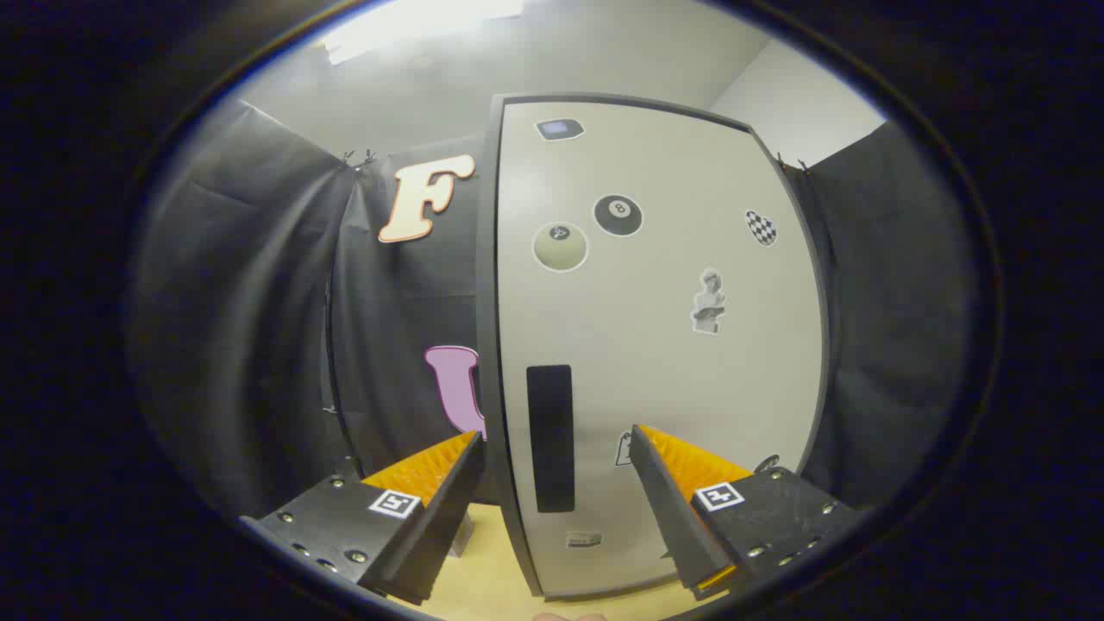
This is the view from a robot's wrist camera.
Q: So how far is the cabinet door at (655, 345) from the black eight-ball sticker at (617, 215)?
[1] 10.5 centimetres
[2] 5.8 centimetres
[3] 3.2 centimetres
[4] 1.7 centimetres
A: 1
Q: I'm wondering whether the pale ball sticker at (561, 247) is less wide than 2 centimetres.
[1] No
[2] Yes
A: 1
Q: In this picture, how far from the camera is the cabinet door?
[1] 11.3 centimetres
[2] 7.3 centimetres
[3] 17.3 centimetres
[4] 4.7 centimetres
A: 3
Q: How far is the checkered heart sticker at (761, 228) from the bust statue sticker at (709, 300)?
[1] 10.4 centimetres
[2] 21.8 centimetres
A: 1
